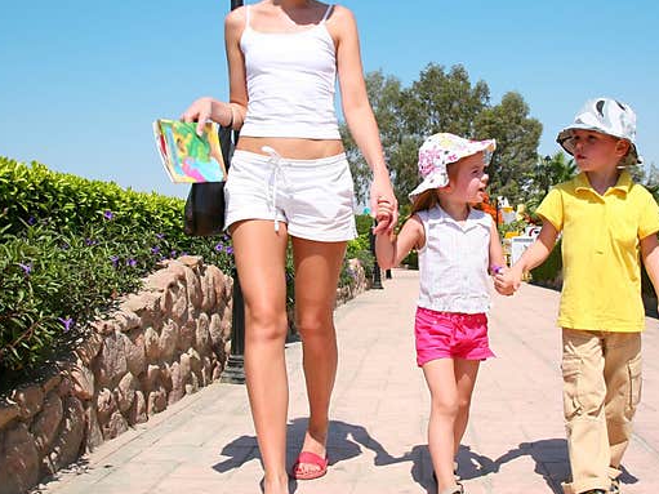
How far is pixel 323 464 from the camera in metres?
3.56

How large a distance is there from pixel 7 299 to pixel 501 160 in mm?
41816

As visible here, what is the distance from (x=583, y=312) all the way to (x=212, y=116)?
5.51ft

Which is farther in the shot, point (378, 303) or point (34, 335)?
point (378, 303)

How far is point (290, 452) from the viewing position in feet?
12.9

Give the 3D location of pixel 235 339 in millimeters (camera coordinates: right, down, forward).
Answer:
(-756, 755, 6189)

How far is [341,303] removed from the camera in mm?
16196

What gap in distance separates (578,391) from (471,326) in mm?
496

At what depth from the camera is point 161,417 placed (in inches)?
192

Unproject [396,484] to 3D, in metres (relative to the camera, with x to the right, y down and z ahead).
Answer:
(0.31, 1.08, 3.39)

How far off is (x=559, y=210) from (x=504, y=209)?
996mm

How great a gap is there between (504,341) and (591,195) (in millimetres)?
6360

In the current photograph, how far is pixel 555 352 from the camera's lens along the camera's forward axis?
804 centimetres

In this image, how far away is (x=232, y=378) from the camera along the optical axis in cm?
624

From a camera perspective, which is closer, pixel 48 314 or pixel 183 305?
pixel 48 314

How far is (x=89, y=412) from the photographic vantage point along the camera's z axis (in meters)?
3.98

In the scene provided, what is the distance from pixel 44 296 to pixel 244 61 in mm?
1460

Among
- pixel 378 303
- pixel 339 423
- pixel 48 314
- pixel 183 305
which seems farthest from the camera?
pixel 378 303

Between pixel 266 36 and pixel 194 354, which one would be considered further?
pixel 194 354

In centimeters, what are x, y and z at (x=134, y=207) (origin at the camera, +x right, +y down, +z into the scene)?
(-156, -32, 626)

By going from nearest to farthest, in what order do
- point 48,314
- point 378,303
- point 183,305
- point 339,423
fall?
point 48,314, point 339,423, point 183,305, point 378,303

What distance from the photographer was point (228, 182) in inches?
123

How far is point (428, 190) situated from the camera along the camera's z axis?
10.5ft
